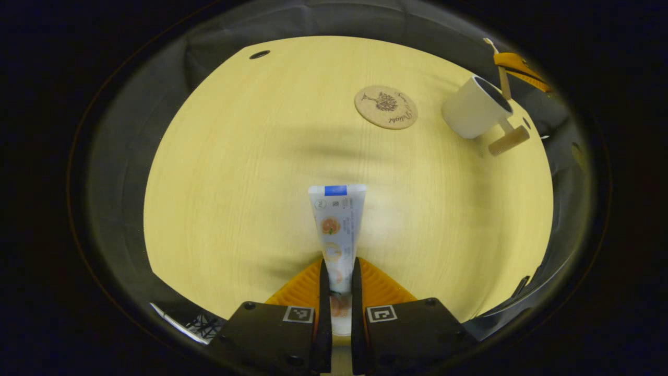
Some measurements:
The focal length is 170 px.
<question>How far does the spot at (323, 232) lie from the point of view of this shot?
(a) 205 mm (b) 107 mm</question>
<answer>b</answer>
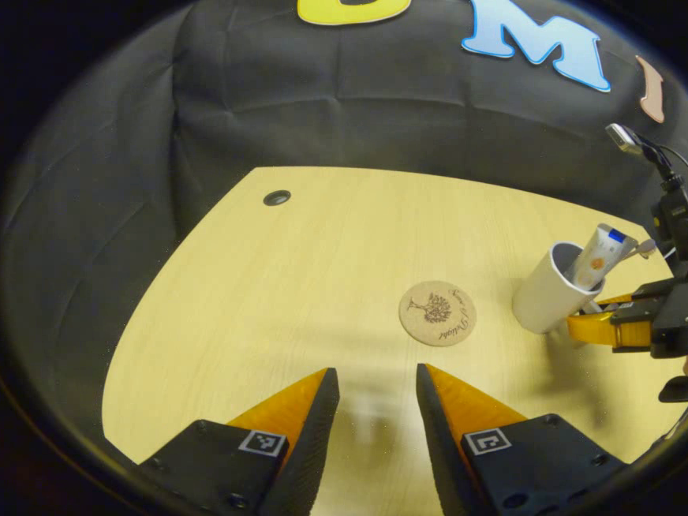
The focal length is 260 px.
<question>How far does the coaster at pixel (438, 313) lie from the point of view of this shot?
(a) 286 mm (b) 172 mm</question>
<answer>a</answer>
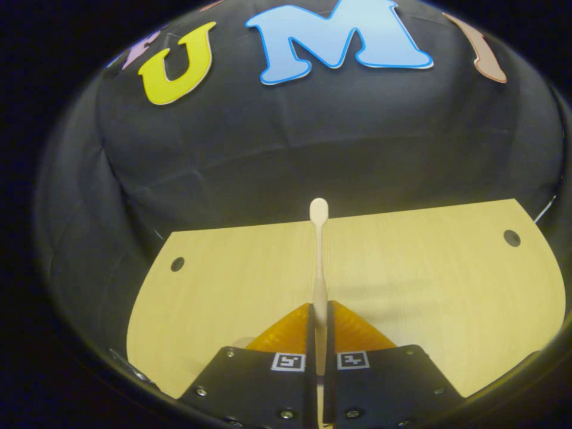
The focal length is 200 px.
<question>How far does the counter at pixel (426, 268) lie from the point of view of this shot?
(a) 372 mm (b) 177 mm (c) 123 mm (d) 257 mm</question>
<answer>d</answer>
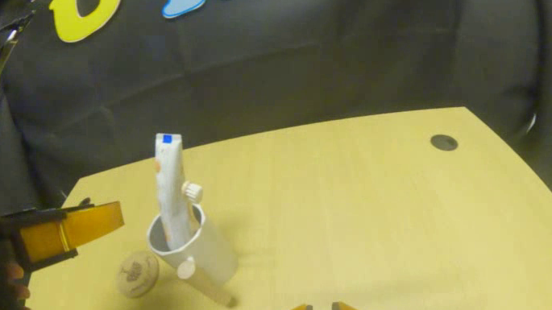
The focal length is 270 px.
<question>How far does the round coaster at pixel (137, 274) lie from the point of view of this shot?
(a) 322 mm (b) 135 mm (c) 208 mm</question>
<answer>a</answer>
